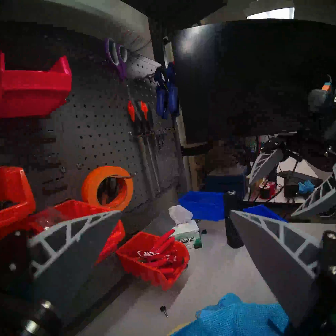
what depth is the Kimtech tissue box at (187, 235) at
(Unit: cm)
It's about 59.2 centimeters away.
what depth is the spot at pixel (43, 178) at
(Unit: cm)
It's about 30.3 centimeters away.
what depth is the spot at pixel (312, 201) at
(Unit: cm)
It's about 16.3 centimeters away.
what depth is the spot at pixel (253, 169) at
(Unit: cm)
It's about 25.5 centimeters away.
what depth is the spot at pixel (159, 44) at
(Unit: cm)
It's about 66.2 centimeters away.
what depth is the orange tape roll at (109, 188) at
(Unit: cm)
It's about 40.9 centimeters away.
